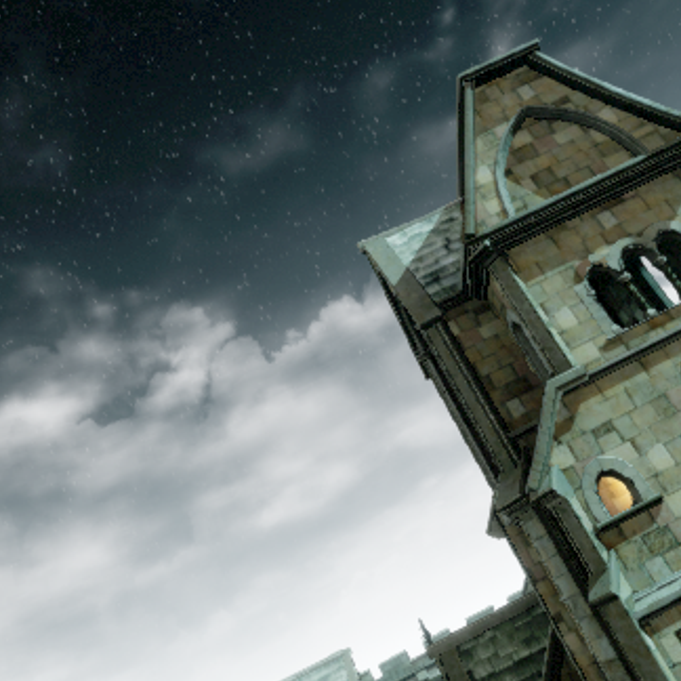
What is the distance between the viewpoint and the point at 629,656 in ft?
42.0

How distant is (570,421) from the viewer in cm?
1471

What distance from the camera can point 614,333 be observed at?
50.0 ft

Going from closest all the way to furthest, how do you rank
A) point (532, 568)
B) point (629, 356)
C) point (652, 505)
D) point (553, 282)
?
point (652, 505) < point (629, 356) < point (553, 282) < point (532, 568)

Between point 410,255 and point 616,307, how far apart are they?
8.52 m

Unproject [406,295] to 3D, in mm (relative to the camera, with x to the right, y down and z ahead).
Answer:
(1974, -1367, 19370)

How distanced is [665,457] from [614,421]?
1213 millimetres

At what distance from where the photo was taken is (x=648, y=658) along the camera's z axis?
494 inches

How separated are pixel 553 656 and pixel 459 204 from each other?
14882 mm

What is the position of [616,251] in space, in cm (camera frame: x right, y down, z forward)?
(674, -221, 1599)

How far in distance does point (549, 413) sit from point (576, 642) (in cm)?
767

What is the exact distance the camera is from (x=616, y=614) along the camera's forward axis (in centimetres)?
1297

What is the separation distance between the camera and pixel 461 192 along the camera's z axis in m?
22.5

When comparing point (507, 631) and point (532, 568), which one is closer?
point (532, 568)

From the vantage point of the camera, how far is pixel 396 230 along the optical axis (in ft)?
72.0

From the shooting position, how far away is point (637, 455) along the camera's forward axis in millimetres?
14223

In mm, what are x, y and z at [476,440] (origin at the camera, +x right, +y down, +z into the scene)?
(4121, 2926, 20170)

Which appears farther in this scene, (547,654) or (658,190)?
(547,654)

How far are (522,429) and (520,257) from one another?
437 centimetres

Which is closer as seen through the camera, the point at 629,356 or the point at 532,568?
the point at 629,356

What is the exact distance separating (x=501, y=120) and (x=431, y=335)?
6064 mm

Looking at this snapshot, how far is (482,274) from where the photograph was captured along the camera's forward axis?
17272 mm

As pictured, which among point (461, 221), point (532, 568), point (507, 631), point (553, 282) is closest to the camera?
point (553, 282)
